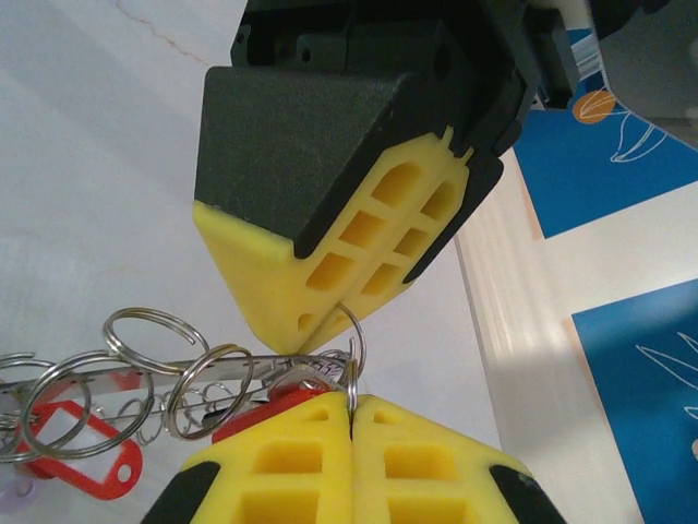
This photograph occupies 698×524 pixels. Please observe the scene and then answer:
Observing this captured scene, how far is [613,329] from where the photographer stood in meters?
0.555

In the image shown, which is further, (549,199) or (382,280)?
(549,199)

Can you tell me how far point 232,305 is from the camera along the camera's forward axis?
29.9cm

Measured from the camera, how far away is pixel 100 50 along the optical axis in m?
0.291

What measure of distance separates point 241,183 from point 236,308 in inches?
8.83

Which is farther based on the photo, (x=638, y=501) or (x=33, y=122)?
(x=638, y=501)

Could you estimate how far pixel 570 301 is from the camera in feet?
1.965

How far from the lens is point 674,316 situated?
51.8 cm

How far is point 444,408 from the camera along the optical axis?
0.480m

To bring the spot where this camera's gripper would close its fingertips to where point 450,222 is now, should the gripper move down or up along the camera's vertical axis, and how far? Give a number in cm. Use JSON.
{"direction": "up", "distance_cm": 4.4}

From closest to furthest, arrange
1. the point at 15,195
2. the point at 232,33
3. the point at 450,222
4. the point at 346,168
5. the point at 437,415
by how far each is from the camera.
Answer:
1. the point at 346,168
2. the point at 450,222
3. the point at 15,195
4. the point at 232,33
5. the point at 437,415

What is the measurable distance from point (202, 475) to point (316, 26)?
0.091 m

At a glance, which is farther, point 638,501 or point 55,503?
point 638,501

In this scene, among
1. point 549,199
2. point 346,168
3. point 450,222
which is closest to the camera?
point 346,168

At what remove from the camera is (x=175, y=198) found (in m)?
0.294

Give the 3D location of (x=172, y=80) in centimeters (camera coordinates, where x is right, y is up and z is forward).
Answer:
(-13.7, 14.3, 33.5)

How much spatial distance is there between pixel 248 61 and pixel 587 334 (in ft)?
1.972

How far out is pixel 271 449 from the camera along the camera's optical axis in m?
0.070

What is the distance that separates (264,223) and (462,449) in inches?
2.10

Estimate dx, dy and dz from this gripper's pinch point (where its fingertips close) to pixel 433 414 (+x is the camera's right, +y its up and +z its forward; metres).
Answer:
(0.091, -0.129, 0.362)

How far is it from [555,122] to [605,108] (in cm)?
7.3

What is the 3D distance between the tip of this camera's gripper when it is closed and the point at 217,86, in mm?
81

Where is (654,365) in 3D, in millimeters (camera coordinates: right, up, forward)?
(373, -125, 514)

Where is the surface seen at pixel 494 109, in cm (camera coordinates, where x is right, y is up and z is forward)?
(3.1, 3.2, 8.9)

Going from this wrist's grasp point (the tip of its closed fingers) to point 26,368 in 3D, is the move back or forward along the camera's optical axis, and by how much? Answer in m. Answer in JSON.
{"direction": "forward", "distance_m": 0.099}

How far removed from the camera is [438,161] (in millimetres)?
88

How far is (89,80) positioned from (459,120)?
28.1 centimetres
